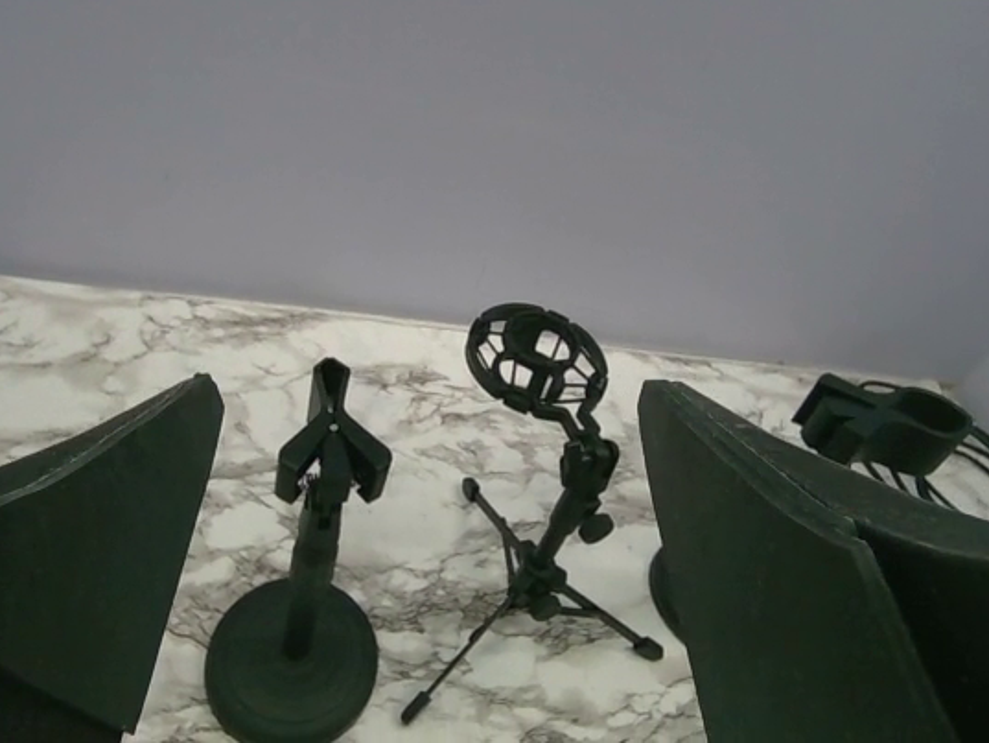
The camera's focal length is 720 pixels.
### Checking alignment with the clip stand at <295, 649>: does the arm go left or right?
left

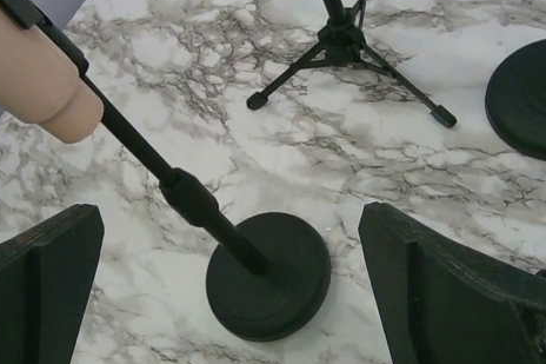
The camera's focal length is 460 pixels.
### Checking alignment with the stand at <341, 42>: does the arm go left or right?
right

